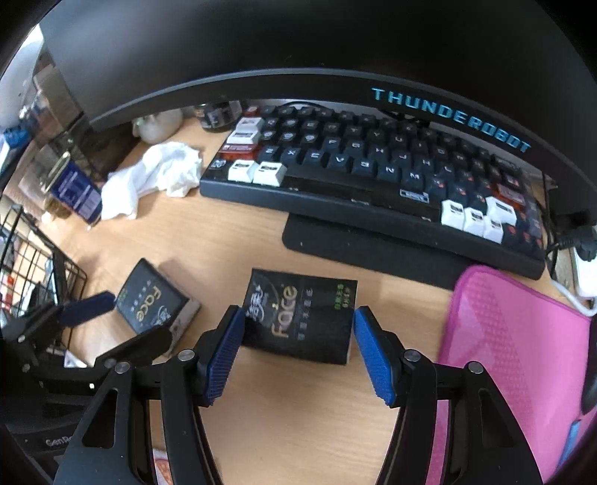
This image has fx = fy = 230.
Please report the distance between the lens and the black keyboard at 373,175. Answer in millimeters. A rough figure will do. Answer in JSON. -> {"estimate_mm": 142}
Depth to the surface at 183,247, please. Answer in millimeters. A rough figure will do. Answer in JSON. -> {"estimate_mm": 163}
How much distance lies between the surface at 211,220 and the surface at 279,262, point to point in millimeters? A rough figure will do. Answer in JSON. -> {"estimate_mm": 68}
